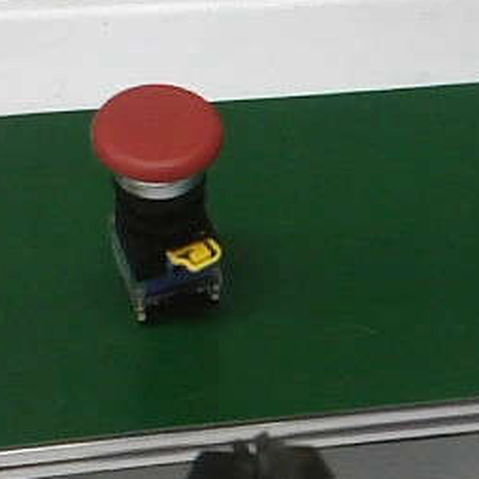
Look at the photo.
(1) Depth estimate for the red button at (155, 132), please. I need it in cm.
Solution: 26.4 cm.
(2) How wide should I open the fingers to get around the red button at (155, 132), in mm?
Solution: 37 mm.
